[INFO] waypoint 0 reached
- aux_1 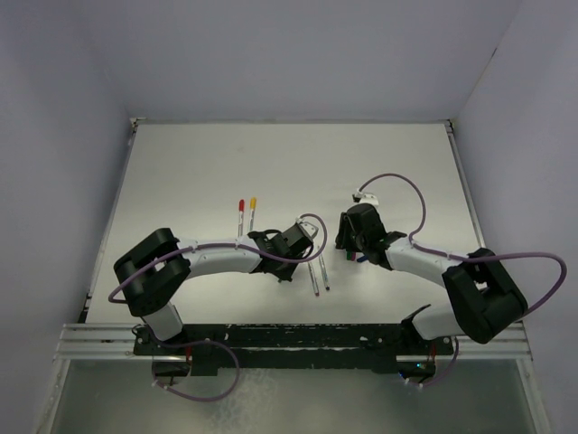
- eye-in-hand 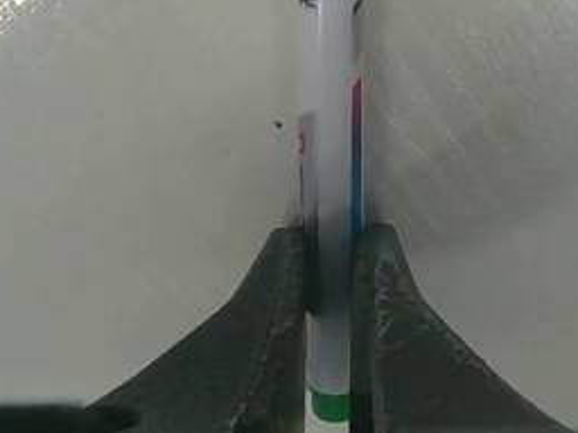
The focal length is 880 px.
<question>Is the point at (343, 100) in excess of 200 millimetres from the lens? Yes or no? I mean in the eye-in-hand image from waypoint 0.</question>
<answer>no</answer>
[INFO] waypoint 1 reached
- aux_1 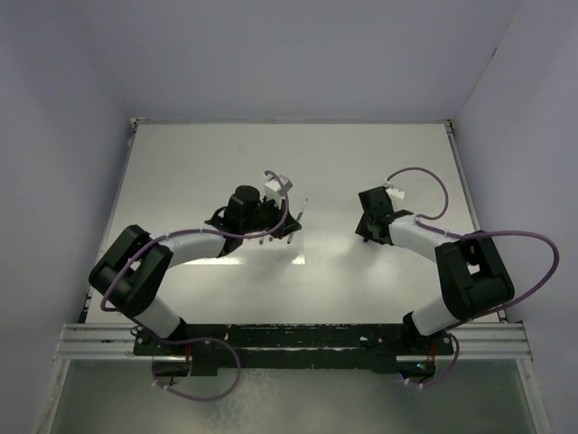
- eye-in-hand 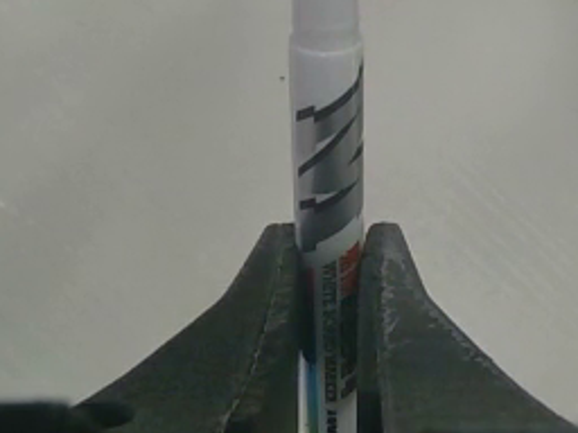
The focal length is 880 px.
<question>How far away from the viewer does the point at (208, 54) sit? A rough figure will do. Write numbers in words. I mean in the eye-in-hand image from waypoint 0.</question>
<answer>one hundred thirty-five millimetres</answer>
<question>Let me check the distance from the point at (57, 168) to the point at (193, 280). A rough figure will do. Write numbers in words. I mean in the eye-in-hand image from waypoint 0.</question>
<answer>thirty millimetres</answer>
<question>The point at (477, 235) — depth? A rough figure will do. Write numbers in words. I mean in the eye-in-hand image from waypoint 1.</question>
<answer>two hundred fifty-eight millimetres</answer>
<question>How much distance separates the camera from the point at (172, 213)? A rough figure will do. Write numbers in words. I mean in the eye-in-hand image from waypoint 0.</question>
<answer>one hundred fifty millimetres</answer>
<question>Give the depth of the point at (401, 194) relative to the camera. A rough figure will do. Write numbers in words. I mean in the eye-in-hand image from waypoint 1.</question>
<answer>two hundred fifty-one millimetres</answer>
